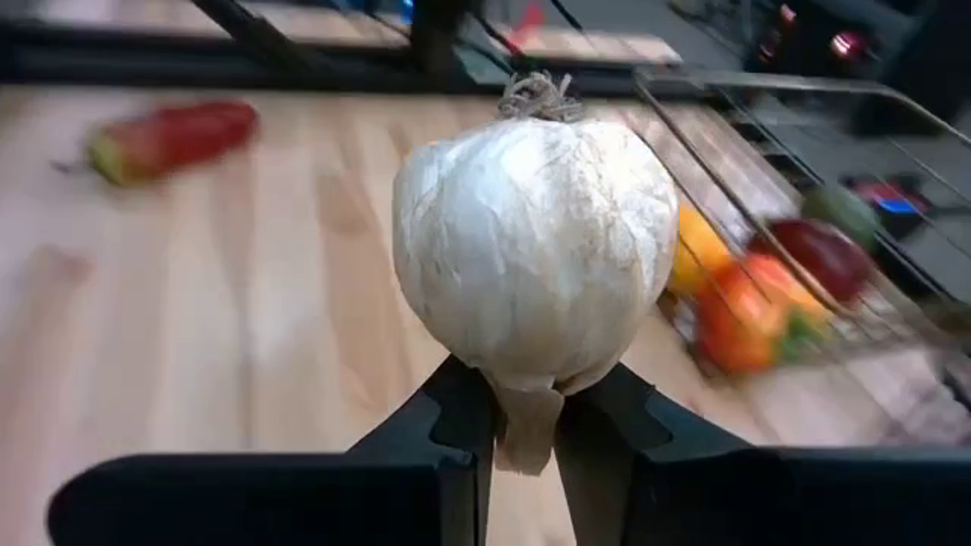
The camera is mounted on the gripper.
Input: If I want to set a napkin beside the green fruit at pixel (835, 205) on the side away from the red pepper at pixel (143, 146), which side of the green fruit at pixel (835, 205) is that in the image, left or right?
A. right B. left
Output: A
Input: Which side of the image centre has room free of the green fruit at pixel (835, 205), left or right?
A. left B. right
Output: A
